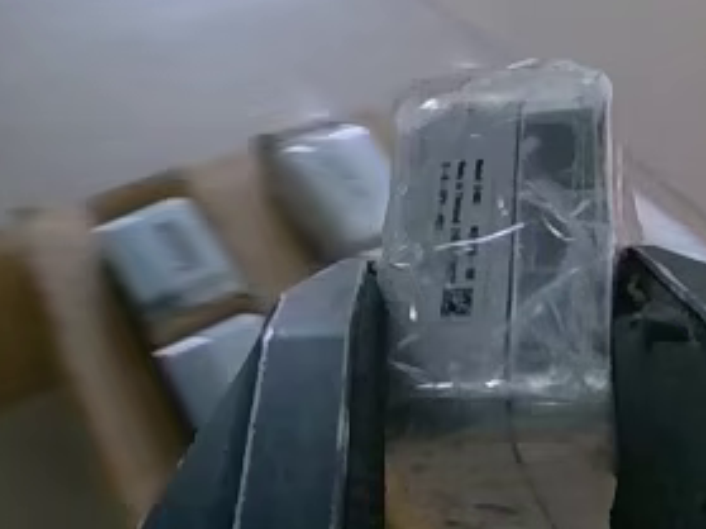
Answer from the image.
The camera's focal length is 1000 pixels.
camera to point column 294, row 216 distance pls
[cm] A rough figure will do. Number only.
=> 23
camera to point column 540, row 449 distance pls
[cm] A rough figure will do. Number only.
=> 9
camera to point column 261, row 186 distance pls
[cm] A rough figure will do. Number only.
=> 24
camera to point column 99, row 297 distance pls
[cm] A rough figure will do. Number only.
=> 22
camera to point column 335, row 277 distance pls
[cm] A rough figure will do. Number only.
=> 9
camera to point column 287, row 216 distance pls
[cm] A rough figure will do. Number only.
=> 23
